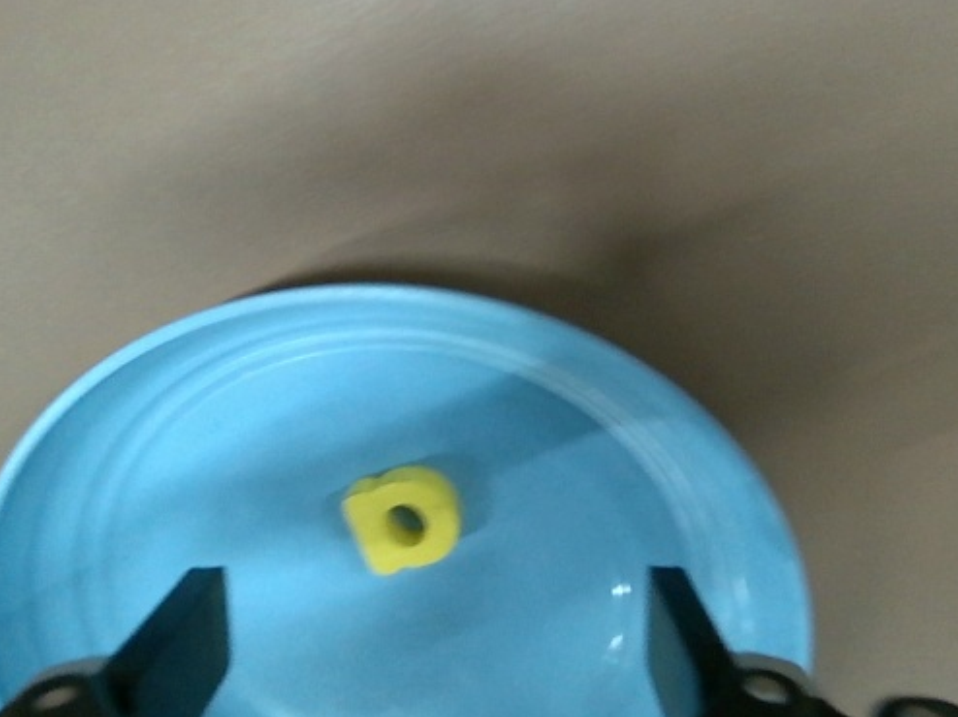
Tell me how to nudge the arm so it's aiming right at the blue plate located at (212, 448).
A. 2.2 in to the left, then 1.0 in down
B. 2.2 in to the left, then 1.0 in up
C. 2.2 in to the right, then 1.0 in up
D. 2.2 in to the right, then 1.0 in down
B
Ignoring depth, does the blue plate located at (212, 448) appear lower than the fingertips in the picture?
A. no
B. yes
A
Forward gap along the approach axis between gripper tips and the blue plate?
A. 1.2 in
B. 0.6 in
B
